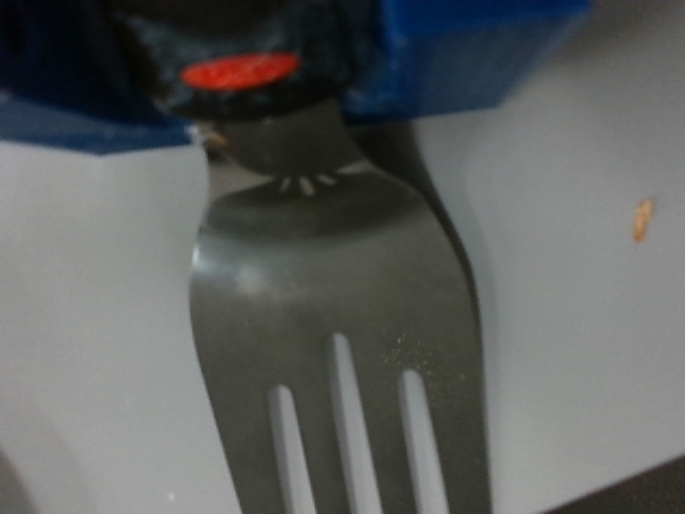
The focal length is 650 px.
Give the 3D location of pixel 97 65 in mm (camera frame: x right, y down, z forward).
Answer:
(-22, -16, 56)

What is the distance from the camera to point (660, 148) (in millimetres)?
91

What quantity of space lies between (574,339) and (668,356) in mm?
15

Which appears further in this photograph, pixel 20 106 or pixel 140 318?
pixel 140 318

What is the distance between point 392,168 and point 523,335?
0.110 feet

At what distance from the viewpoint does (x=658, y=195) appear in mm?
94

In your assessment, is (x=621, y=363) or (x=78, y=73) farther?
(x=621, y=363)

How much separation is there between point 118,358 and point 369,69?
0.226ft

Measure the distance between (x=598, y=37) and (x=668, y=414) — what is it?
61 mm

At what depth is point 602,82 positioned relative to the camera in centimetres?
8.8

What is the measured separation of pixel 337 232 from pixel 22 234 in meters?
0.047

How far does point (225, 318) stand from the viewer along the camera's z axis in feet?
0.326

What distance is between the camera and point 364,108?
67mm

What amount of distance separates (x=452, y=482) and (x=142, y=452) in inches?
2.08

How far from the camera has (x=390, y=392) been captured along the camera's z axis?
105 mm

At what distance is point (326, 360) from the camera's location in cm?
10.3

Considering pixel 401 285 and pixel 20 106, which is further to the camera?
pixel 401 285

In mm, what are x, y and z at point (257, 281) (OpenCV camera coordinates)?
(-14, 4, 97)

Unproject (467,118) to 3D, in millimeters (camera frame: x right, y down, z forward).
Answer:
(16, -19, 90)

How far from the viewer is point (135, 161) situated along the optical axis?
9.3cm

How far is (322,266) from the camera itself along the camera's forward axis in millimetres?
95
